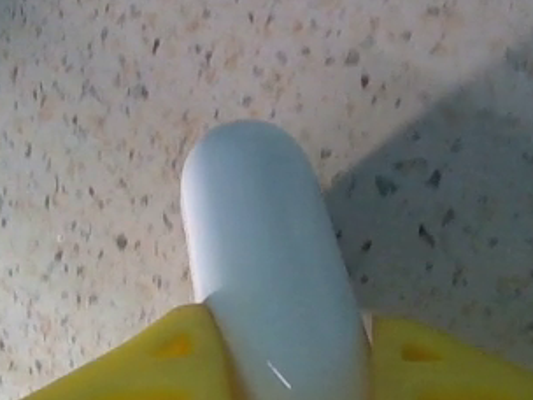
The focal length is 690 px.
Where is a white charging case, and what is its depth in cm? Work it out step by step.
Position in the image: (272, 272)
Endpoints: (223, 333), (356, 302)
Apparent span = sqrt((356 - 223)^2 + (333 - 302)^2) = 137 px
Real span: about 1.7 cm
Distance = focal length * real span / apparent span = 690 * 1.7 / 137 = 8.6 cm
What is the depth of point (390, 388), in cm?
7.3
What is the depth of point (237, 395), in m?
0.082
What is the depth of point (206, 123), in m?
0.157
